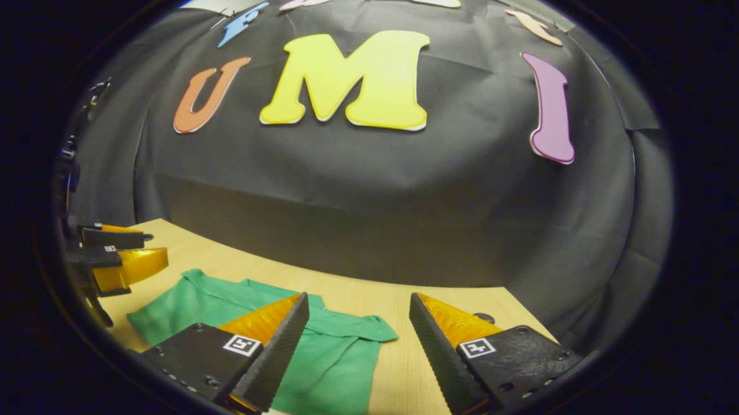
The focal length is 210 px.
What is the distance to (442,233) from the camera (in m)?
0.362

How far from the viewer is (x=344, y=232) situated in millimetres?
381

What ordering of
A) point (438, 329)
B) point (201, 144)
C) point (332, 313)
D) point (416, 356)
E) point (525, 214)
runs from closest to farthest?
point (438, 329) < point (416, 356) < point (332, 313) < point (525, 214) < point (201, 144)

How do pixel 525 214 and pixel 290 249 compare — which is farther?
pixel 290 249

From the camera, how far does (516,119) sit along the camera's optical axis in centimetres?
28.8

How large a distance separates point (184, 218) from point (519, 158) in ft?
2.727

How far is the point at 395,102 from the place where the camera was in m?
0.329

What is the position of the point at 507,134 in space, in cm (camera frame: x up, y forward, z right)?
(15.1, 29.7, 25.4)

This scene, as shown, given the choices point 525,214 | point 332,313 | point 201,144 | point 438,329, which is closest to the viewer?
point 438,329

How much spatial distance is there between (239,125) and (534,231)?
2.278 feet

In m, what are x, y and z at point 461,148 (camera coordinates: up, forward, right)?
(0.114, 0.318, 0.158)

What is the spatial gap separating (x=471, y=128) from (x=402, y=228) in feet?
0.781

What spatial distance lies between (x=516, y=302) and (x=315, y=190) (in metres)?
0.518

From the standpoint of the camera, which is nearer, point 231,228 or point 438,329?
point 438,329

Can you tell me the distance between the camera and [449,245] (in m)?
0.369

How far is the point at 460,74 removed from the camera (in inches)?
11.95

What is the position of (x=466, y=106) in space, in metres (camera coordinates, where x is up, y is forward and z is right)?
(0.207, 0.308, 0.179)

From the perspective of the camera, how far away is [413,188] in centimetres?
34.1

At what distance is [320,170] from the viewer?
0.356m

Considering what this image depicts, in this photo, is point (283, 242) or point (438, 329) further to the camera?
point (283, 242)

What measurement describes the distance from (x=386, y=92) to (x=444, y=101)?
11.0cm

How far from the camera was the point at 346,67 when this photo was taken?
0.336m

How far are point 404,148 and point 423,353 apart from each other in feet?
1.220
